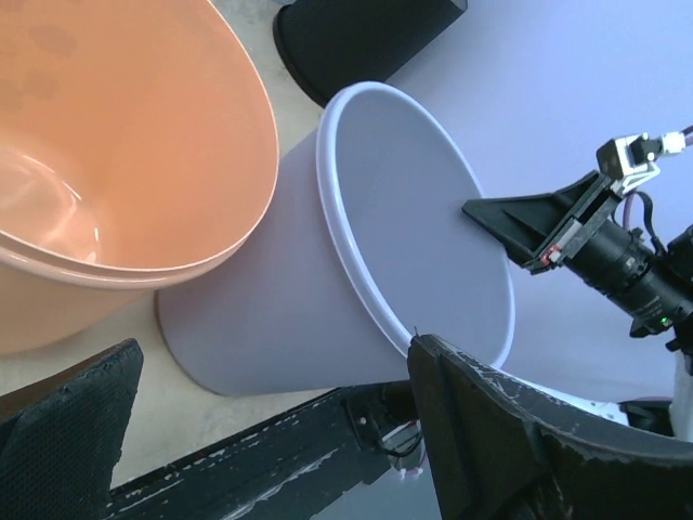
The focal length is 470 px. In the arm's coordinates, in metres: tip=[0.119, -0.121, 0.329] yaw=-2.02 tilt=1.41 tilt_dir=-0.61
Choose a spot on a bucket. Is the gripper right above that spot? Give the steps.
Bucket: at (260, 327)
Where the gripper would land: (2, 447)
Gap right in the image: about 0.118 m
Gap up in the image: about 0.085 m
Image right, in the arm's axes = (cos(yaw), sin(yaw)) = (cos(-2.02), sin(-2.02)) = (-0.434, -0.901)
Image up, in the arm's axes = (-sin(yaw), cos(yaw)) = (0.901, -0.434)
Move = gap right * image right + gap up * image up = 0.118 * (-0.434, -0.901) + 0.085 * (0.901, -0.434) = (0.025, -0.143) m
Target = tip + move = (0.119, -0.121) + (0.025, -0.143) = (0.144, -0.264) m
Length of the move = sqrt(0.025^2 + (-0.143)^2) = 0.145 m
Lined up (within 0.02 m)? 0.145 >= 0.02, so no
